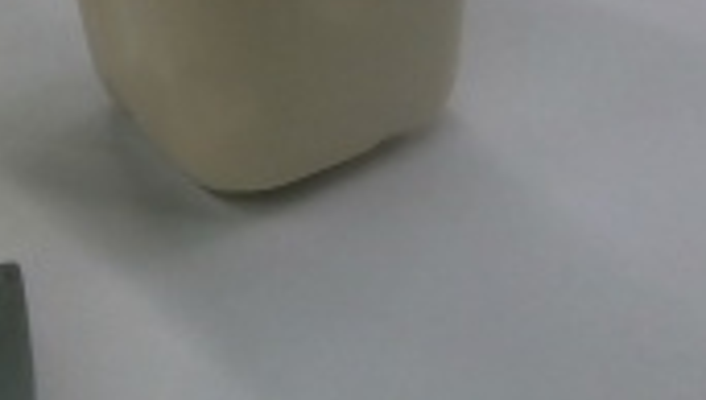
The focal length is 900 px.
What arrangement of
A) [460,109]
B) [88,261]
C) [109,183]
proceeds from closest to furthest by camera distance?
[88,261] → [109,183] → [460,109]

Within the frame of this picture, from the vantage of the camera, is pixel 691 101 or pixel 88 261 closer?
pixel 88 261

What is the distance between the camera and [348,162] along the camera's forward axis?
0.234 m

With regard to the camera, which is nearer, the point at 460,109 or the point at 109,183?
the point at 109,183

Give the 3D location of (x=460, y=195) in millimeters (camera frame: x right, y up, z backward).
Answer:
(27, 1, -223)

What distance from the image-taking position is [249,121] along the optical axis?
0.659 ft

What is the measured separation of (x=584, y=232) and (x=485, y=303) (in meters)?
0.034

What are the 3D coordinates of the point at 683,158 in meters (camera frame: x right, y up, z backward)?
(0.086, 0.011, -0.234)

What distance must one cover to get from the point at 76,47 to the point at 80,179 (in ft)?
0.225

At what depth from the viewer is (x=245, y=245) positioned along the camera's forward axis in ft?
0.689

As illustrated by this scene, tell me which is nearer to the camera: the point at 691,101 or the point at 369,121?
the point at 369,121

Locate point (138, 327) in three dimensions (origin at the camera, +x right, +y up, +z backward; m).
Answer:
(-0.046, -0.027, -0.191)

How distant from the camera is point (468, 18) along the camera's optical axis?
0.292m

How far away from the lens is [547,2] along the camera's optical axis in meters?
0.302

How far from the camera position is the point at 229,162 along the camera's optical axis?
0.208m

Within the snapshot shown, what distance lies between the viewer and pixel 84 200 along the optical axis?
225mm

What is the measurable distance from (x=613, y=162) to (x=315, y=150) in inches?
3.07

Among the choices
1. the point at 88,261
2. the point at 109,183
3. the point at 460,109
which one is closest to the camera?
the point at 88,261

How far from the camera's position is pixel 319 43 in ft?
0.646

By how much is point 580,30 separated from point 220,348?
0.165 meters

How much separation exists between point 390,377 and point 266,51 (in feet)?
0.238

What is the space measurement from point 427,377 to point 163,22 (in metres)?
0.091

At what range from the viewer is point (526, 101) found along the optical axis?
0.838 feet
